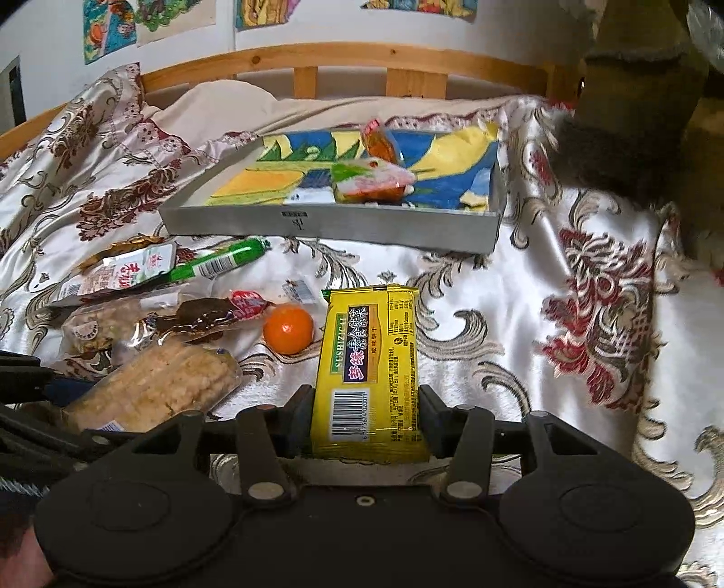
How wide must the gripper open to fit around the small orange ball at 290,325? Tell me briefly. It measures about 3 cm.
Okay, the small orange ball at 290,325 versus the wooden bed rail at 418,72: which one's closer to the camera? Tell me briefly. Pretty sure it's the small orange ball.
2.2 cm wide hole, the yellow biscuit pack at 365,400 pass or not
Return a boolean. False
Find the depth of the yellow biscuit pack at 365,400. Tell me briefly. Close to 14 cm.
